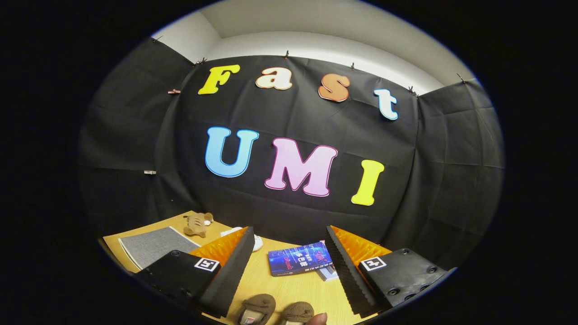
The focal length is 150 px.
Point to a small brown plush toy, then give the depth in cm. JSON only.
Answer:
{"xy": [197, 223], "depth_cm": 61.0}

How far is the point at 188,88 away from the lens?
2.628ft

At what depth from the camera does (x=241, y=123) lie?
795 millimetres

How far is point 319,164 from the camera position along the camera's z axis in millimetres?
784

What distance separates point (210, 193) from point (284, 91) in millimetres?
856

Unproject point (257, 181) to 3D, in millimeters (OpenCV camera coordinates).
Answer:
(-199, 84, 796)

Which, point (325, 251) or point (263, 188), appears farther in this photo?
point (263, 188)

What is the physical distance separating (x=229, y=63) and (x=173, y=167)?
1.014 meters

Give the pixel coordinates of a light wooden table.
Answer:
[271,284]

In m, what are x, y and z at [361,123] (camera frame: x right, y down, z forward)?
(0.399, -0.301, 0.773)

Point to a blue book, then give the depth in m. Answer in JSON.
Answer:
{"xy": [300, 258], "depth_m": 0.492}

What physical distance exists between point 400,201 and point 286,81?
3.770ft

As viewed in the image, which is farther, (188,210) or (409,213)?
(188,210)

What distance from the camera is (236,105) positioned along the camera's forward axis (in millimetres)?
791

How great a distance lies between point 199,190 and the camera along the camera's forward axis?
2.699 ft

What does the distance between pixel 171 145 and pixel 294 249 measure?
3.701 ft

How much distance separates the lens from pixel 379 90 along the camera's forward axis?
29.81 inches

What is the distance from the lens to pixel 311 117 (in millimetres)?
780

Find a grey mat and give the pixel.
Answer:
(151, 246)

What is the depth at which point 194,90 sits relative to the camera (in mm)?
801
